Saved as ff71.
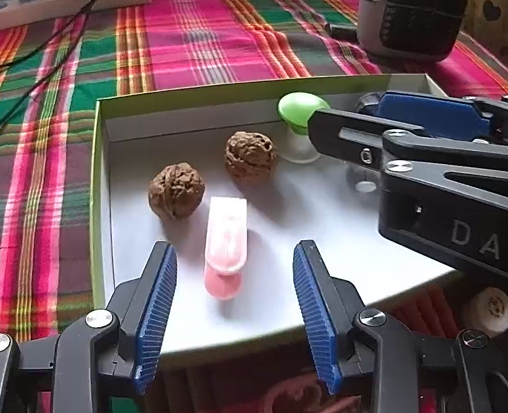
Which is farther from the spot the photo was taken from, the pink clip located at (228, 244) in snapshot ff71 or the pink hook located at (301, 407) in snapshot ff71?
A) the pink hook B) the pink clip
B

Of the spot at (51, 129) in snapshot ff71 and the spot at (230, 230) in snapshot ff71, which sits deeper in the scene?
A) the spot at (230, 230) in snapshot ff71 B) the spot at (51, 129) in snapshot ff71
B

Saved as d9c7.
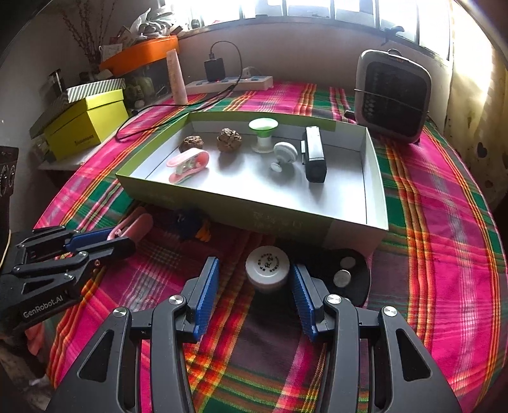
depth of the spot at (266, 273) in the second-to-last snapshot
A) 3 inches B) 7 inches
B

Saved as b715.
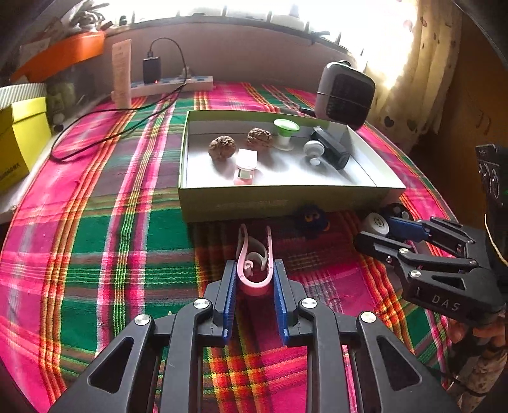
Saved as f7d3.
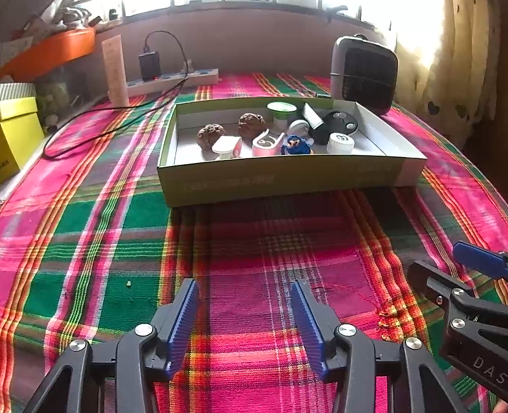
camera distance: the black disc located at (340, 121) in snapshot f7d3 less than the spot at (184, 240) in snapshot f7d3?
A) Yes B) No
B

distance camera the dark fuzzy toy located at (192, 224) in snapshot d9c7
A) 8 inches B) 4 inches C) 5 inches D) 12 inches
C

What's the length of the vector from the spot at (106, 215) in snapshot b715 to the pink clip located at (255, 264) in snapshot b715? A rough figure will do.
5 inches

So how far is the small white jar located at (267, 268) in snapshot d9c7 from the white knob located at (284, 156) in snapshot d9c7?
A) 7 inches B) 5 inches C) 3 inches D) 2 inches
B

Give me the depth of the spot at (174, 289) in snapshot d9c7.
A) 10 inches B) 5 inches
B

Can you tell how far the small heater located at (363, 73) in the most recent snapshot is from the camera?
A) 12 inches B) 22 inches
A

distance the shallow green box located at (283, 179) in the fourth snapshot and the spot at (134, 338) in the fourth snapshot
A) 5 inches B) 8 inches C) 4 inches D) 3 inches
A

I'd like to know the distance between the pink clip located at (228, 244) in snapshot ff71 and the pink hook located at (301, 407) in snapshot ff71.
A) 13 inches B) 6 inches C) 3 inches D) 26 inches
C

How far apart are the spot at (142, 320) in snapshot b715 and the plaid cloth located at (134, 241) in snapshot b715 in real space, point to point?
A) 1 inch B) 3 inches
B

